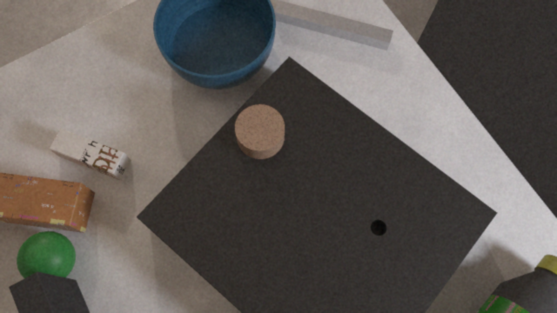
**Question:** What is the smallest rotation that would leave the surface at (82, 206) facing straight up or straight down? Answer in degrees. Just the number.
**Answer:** 90

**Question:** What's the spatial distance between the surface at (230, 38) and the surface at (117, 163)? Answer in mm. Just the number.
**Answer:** 159

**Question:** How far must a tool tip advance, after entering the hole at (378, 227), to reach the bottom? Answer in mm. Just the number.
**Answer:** 18

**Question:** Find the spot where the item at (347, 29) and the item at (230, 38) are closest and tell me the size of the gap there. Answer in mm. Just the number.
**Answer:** 9

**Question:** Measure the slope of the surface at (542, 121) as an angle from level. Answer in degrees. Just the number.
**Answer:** 90

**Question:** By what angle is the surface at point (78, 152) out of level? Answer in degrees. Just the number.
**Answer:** 0

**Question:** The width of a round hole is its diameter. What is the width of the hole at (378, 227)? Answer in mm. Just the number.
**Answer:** 12

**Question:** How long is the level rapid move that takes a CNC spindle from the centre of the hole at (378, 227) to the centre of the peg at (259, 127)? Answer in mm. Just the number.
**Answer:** 117

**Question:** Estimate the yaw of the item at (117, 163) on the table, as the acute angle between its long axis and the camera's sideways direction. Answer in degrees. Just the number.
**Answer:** 21

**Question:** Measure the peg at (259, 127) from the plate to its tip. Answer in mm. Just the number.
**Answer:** 21

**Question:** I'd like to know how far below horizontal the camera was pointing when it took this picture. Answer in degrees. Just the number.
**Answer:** 72

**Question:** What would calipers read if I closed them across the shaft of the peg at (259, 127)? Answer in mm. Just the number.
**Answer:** 38

